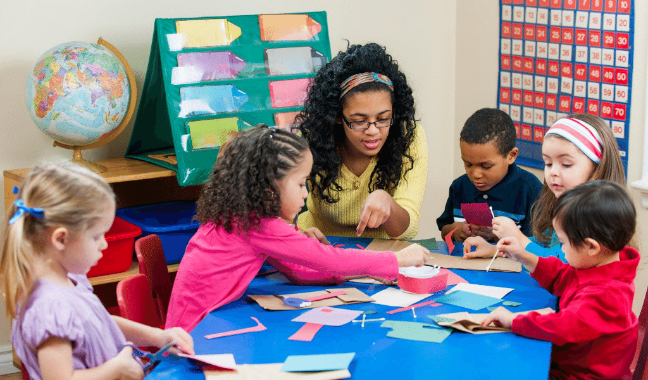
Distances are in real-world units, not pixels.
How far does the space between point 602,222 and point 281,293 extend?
0.82m

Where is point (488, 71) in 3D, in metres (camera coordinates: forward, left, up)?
(3.56, -0.92, 0.67)

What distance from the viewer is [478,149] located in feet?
7.66

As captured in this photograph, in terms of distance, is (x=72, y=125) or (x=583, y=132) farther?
(x=72, y=125)

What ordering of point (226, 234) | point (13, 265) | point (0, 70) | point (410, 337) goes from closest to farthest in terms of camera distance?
point (13, 265) < point (410, 337) < point (226, 234) < point (0, 70)

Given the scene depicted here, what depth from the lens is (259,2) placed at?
3.23 meters

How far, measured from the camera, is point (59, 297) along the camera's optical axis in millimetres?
1180

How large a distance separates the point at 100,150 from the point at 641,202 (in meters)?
2.39

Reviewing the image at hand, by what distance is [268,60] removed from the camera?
9.26 feet

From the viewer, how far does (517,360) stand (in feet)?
4.16

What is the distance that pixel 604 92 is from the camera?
2.82 metres

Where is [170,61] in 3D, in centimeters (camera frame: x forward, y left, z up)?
(261, 63, 53)

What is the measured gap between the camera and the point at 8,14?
267 centimetres

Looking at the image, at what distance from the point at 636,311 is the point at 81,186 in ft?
8.20

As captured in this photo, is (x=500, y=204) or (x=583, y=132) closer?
(x=583, y=132)

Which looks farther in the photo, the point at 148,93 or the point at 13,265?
the point at 148,93

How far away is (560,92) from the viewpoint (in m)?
3.09

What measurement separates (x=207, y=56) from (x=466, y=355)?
72.9 inches

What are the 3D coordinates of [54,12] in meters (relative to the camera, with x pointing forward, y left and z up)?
(2.76, 1.18, 0.77)

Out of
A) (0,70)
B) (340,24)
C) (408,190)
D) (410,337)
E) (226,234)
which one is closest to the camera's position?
(410,337)

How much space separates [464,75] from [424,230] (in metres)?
0.96

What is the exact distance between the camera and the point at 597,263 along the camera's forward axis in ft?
4.91

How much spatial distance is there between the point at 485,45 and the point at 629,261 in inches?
92.0
